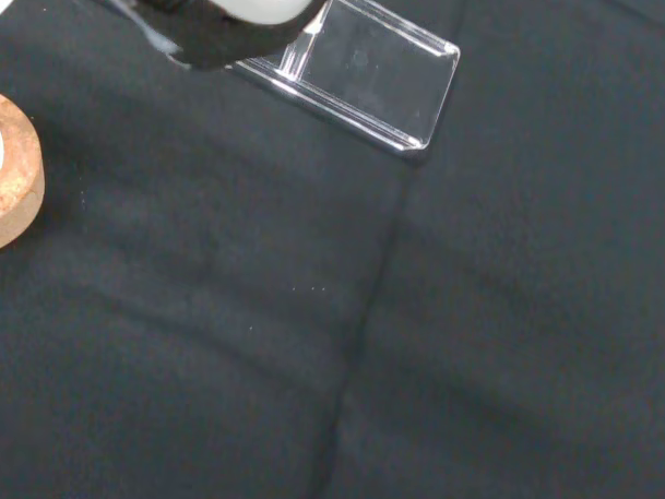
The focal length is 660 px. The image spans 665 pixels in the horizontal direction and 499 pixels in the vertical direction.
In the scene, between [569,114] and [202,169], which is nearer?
[202,169]

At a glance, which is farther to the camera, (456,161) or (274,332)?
(456,161)

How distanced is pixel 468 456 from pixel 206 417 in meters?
0.13

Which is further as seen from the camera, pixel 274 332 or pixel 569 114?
pixel 569 114

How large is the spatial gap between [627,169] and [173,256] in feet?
1.05

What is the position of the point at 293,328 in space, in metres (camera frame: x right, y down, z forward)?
(-0.020, 0.040, 0.339)

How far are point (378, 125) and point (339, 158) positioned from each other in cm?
3.9

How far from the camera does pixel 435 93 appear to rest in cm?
44.0

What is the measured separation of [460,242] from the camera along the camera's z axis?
39.5 centimetres

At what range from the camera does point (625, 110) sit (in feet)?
1.62

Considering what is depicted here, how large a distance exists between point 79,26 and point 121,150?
0.267ft

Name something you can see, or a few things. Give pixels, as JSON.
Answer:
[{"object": "clear rack", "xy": [375, 76]}, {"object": "cork ring", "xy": [3, 182]}]

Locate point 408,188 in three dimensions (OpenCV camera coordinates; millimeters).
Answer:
(46, -37, 400)

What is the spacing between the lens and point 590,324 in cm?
40.1

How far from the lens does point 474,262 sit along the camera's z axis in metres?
0.39

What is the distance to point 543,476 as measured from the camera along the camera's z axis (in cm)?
34.8

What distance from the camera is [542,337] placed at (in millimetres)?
385

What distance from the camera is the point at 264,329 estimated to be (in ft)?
1.09
